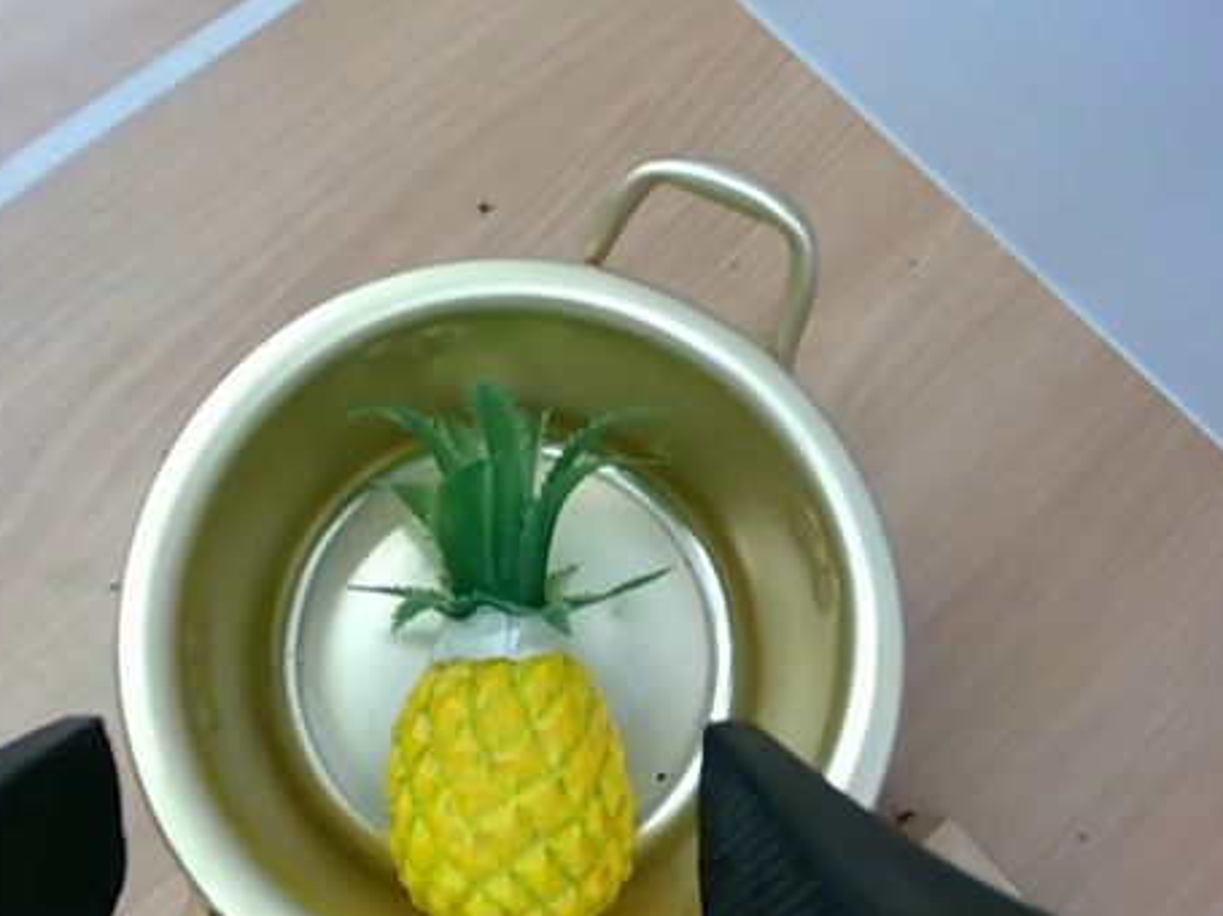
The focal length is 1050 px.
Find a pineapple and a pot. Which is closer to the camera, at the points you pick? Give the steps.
Pineapple: pixel (510, 793), depth ≈ 22.1 cm
Pot: pixel (265, 674), depth ≈ 26.9 cm
Comparison: 22.1 < 26.9
Closer: pineapple
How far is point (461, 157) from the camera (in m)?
0.331
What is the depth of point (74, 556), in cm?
29.2
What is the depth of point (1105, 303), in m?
0.319
